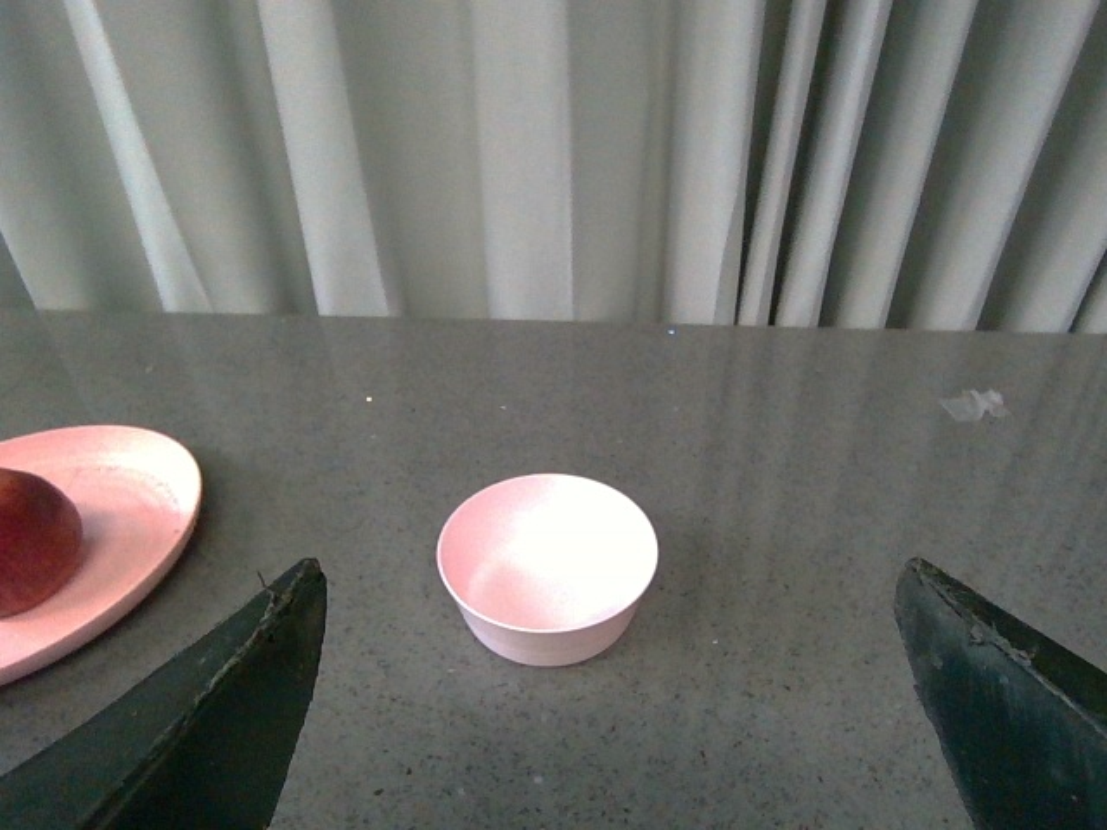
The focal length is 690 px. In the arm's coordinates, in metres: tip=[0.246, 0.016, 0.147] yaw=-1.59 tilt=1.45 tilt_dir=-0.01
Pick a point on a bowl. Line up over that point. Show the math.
Bowl: pixel (547, 554)
Where the gripper would land: below the picture
Gap right in the picture ≈ -0.026 m
Gap up in the picture ≈ 0.205 m
Picture right, in the arm's axes = (cos(yaw), sin(yaw)) = (cos(-1.59), sin(-1.59)) = (-0.019, -1.000)
Picture up, in the arm's axes = (-sin(yaw), cos(yaw)) = (1.000, -0.019)
Move = gap right × picture right + gap up × picture up = -0.026 × (-0.019, -1.000) + 0.205 × (1.000, -0.019) = (0.205, 0.022) m
New position = tip + move = (0.246, 0.016) + (0.205, 0.022) = (0.451, 0.038) m
Distance to move = √(0.205² + 0.022²) = 0.206 m
Lined up before the move (within 0.02 m)? 0.206 ≥ 0.02, so no
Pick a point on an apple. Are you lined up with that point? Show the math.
Apple: pixel (40, 519)
Where the gripper would land: below the picture
Gap right in the picture ≈ -0.300 m
Gap up in the picture ≈ 0.196 m
Picture right, in the arm's axes = (cos(yaw), sin(yaw)) = (cos(-1.59), sin(-1.59)) = (-0.019, -1.000)
Picture up, in the arm's axes = (-sin(yaw), cos(yaw)) = (1.000, -0.019)
Move = gap right × picture right + gap up × picture up = -0.300 × (-0.019, -1.000) + 0.196 × (1.000, -0.019) = (0.202, 0.296) m
New position = tip + move = (0.246, 0.016) + (0.202, 0.296) = (0.448, 0.312) m
Distance to move = √(0.202² + 0.296²) = 0.358 m
Lined up (within 0.02 m)? 0.358 ≥ 0.02, so no
